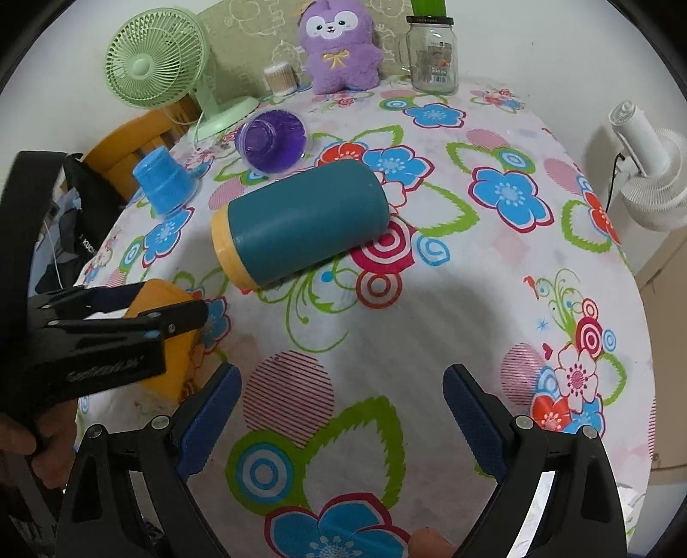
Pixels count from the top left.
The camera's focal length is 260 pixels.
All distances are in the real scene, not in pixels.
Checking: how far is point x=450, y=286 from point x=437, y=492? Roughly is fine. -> Around 12 cm.
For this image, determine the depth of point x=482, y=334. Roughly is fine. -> Around 14 cm.
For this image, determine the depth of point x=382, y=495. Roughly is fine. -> Around 11 cm.
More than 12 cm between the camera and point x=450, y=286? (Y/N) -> Y.
